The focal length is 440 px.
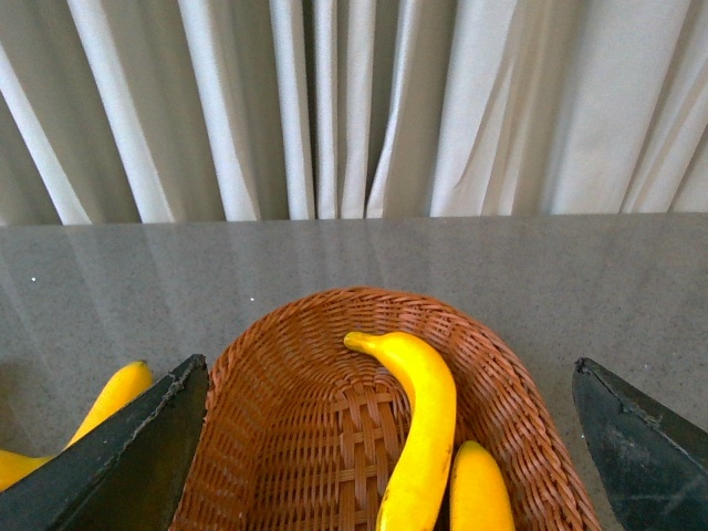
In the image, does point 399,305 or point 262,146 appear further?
point 262,146

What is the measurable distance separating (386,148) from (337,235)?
138mm

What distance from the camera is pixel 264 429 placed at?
0.34 meters

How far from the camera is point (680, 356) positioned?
0.42 meters

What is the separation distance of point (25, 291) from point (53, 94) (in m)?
0.27

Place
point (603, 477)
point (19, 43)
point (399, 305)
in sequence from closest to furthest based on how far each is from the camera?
1. point (603, 477)
2. point (399, 305)
3. point (19, 43)

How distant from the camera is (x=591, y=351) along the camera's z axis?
427 mm

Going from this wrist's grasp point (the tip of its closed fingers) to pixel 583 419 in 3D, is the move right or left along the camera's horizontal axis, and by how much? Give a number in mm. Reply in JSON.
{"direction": "right", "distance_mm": 42}

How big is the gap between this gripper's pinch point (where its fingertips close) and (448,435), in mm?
213

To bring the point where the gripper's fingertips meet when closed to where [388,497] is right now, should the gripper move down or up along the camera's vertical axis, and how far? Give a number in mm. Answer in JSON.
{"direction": "down", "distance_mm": 111}

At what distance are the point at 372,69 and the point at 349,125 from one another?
7.6cm

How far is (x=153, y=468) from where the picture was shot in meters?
0.08

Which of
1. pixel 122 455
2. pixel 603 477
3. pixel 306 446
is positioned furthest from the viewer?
pixel 306 446

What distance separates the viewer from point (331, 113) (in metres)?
0.57

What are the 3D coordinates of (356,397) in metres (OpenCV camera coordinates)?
(0.002, 0.105, 0.363)

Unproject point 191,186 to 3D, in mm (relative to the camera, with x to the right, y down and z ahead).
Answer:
(-251, -131, 680)

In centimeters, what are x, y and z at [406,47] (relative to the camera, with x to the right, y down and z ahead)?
(6.2, -26.6, 52.0)

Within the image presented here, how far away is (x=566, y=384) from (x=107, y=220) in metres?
0.69

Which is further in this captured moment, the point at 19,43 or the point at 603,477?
the point at 19,43

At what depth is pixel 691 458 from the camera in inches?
2.70

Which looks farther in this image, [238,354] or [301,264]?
[301,264]

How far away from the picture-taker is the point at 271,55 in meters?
0.56

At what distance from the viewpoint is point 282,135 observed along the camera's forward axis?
2.049 feet

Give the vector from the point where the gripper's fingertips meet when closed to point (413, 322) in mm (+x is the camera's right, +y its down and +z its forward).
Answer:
(44, 23, 286)

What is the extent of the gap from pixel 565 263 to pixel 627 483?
1.731 ft

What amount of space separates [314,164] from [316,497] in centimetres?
45.8

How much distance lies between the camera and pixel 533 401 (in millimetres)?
296
